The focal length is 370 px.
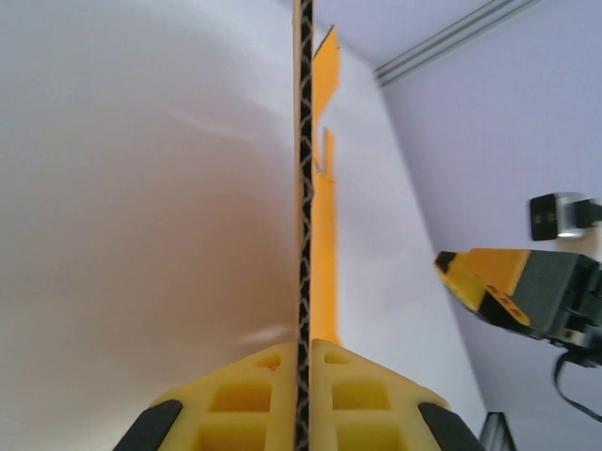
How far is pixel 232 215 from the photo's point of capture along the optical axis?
0.303 meters

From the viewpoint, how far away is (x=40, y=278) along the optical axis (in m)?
0.181

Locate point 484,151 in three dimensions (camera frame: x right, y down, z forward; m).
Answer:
(0.350, -0.138, 0.685)

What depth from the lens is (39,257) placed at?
0.183 meters

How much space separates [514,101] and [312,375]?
0.739 metres

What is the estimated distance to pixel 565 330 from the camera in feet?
0.860

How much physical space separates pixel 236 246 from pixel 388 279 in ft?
0.919

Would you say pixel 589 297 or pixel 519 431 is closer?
pixel 589 297

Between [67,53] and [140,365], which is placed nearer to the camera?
[140,365]

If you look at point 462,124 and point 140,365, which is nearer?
point 140,365

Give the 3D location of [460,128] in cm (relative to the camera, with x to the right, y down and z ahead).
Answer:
(31.3, -18.7, 70.6)

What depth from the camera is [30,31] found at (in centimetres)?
21.6

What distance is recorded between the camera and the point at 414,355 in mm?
493

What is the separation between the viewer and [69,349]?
181mm

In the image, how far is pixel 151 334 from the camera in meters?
0.217

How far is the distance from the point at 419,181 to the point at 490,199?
13.9 centimetres

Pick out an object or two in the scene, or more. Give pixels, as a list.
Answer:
- paper box (325,236)

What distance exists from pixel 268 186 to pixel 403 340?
0.281 meters
